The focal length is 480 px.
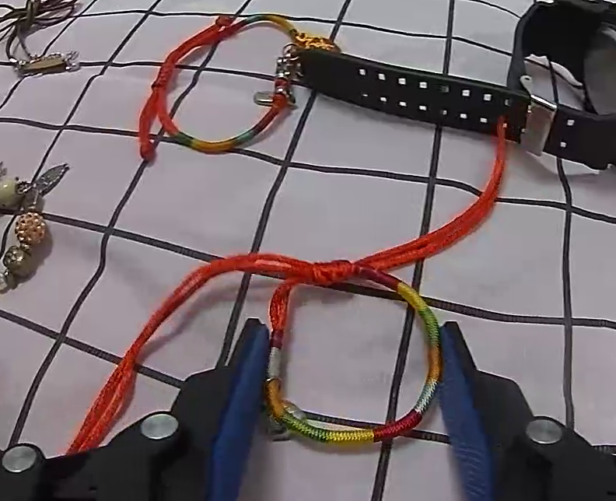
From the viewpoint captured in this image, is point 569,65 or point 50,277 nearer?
point 50,277

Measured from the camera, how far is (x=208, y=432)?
0.08m

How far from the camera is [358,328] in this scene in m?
0.12

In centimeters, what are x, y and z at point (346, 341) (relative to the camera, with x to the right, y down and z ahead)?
(0.9, 2.2, 11.5)

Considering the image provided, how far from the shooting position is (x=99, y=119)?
166 mm

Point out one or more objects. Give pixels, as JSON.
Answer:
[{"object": "rainbow woven cord bracelet", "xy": [429, 345]}]

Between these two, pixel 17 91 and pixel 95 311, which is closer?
pixel 95 311

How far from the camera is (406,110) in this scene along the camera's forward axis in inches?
6.10

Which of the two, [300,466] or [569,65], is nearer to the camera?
[300,466]

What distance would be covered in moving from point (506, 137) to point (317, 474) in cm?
11.8

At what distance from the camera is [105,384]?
0.11 m

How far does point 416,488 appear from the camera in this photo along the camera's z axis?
0.09 metres

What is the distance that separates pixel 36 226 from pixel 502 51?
0.19m

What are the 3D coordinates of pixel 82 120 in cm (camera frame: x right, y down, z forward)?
(-8.9, -4.9, 16.7)

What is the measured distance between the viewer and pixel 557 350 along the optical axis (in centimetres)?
10.9

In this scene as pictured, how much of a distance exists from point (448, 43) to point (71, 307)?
0.17 meters

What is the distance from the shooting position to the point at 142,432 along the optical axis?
0.251 feet

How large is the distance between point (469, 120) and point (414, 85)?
0.02m
